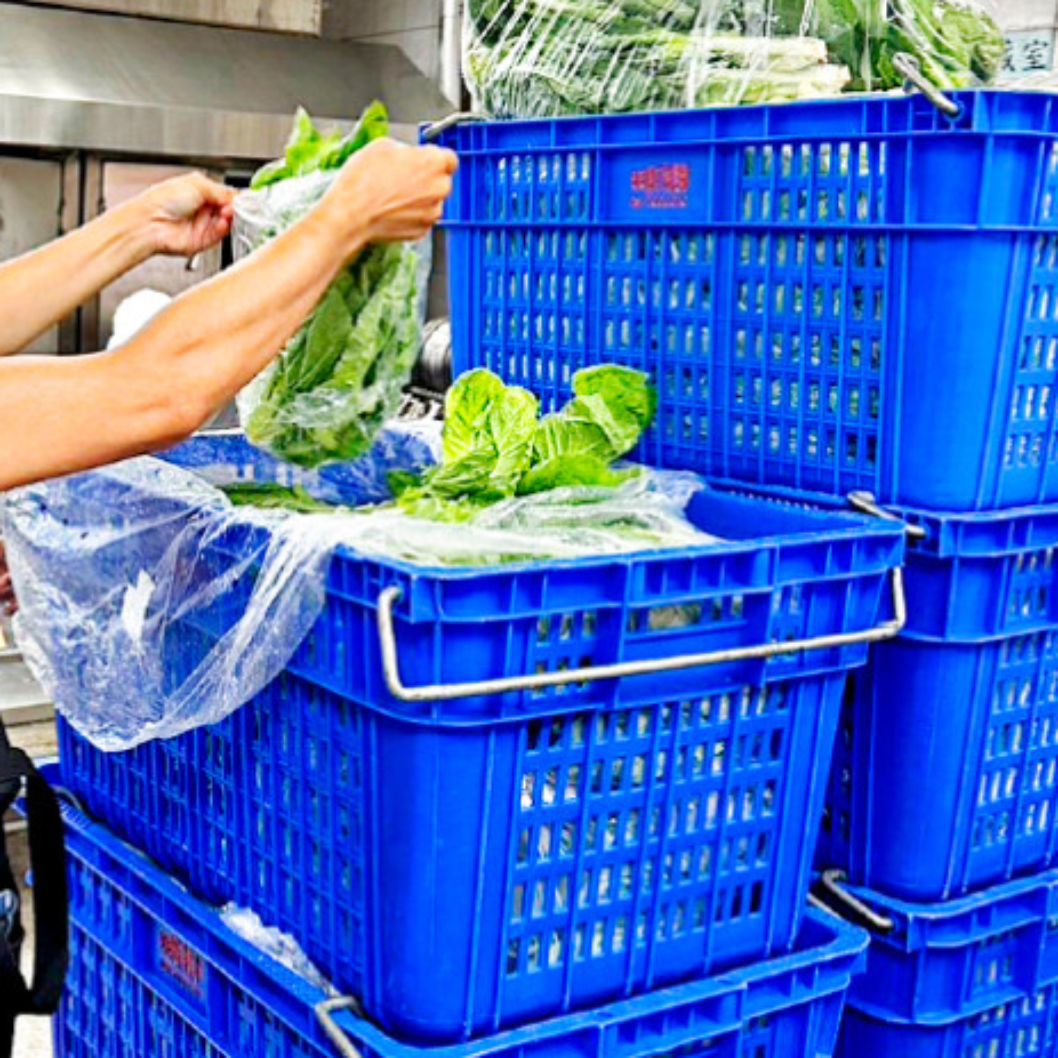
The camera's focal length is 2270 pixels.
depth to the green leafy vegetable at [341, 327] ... 1.70 m
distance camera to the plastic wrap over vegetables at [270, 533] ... 1.55 m
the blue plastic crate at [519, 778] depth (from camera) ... 1.46 m
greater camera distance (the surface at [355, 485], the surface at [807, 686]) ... The surface at [355, 485]
